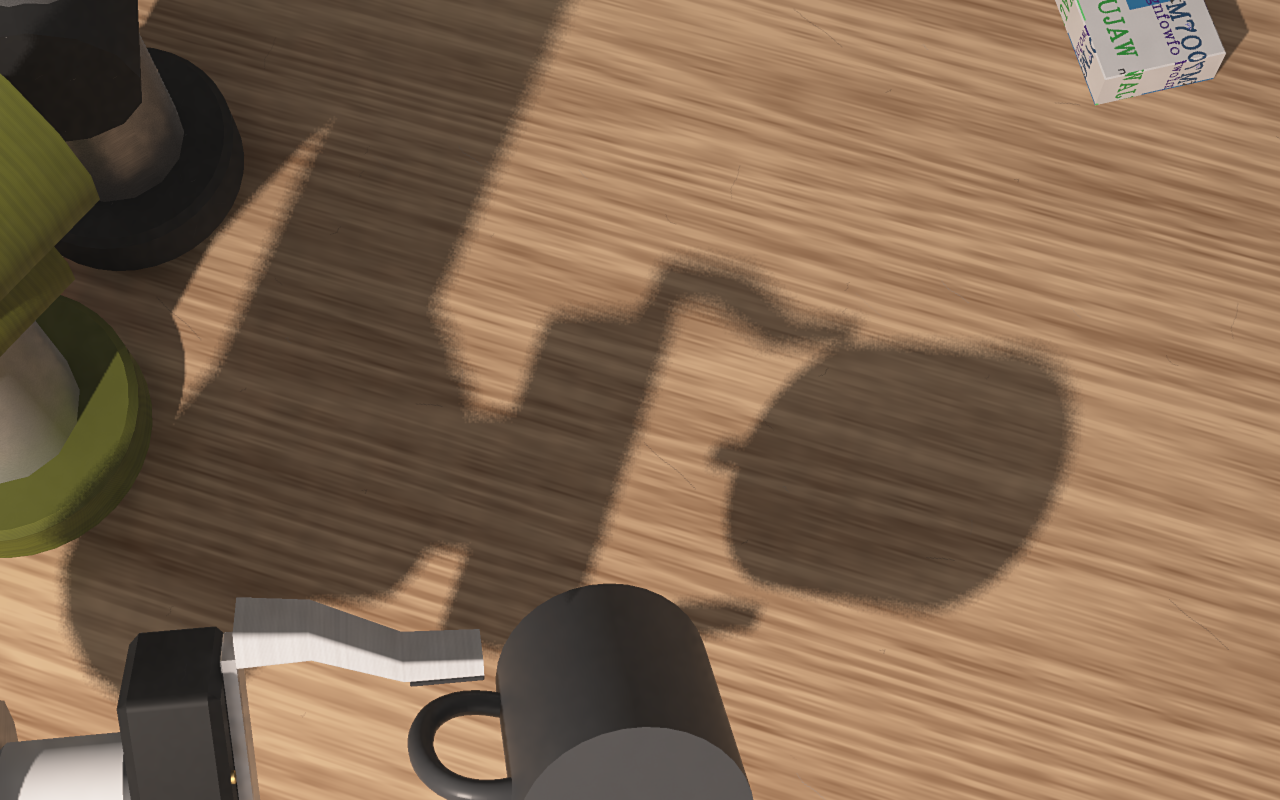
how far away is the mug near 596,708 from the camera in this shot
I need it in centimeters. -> 67 cm
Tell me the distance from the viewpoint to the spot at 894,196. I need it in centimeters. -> 102 cm
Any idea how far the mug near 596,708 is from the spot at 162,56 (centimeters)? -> 52 cm
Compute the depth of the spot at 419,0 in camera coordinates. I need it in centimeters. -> 107 cm
